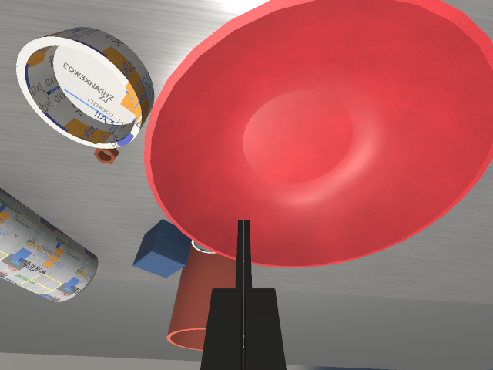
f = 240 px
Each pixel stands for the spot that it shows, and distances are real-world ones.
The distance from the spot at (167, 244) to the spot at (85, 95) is 13.1 cm.
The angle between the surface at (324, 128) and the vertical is 90°.
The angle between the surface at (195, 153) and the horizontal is 49°.
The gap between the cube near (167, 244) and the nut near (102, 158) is 7.3 cm.
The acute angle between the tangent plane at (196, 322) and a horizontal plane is 90°.
